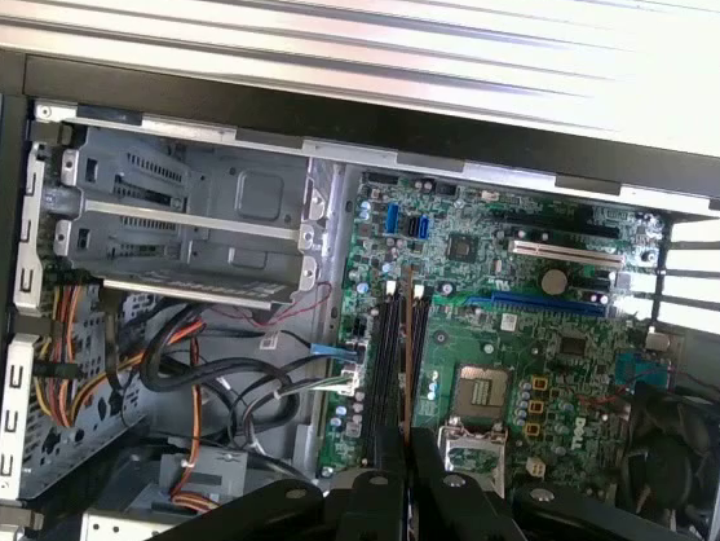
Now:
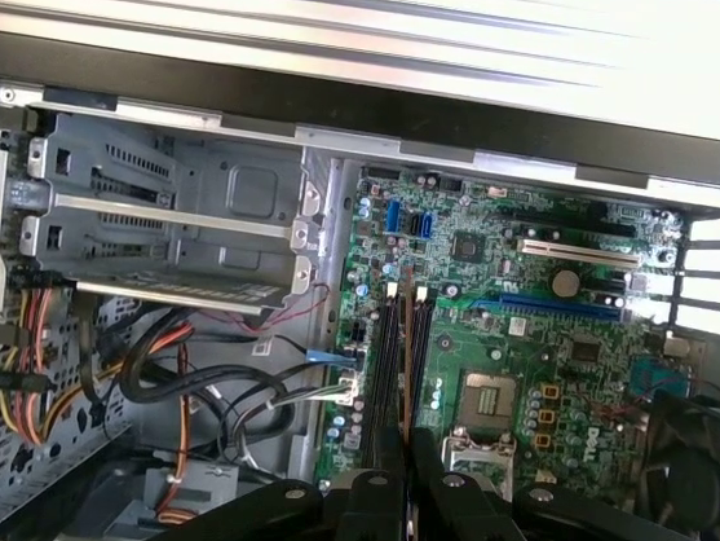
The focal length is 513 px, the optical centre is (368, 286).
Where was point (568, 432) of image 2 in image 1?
[556, 422]
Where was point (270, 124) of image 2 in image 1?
[280, 138]
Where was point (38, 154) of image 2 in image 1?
[70, 164]
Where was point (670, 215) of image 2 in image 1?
[652, 217]
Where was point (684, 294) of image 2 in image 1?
[665, 292]
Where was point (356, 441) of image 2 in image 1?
[357, 430]
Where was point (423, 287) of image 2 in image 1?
[420, 286]
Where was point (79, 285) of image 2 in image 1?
[106, 282]
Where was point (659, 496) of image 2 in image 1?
[639, 479]
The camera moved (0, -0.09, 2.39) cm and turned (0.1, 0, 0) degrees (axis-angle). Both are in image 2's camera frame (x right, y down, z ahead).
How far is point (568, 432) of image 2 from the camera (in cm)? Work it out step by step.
Match in image 1: (556, 422)
Lens distortion: small
Without the rotation = (556, 422) rotated by (-0.1, 0, 0) degrees = (556, 423)
Parallax in x = 556 - 568 = -12 px
Pixels from centre = 556 - 368 = 188 px
Depth = (focal length * move right - pixels from centre * move ahead) / parallax = (513 * 0 - 188 * 2.39) / (-12) = (0 - 449.32) / (-12) = -449.32 / (-12) = 37.4 cm
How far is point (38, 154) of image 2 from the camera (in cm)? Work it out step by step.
Match in image 1: (70, 164)
Lens distortion: small
Without the rotation = (70, 164) rotated by (-0.1, 0, 0) degrees = (70, 165)
Parallax in x = 70 - 38 = 32 px
Pixels from centre = 70 - 368 = -298 px
Depth = (focal length * move right - pixels from centre * move ahead) / parallax = (513 * 0 - (-298) * 2.39) / 32 = (0 - (-712.22)) / 32 = 712.22 / 32 = 22.3 cm
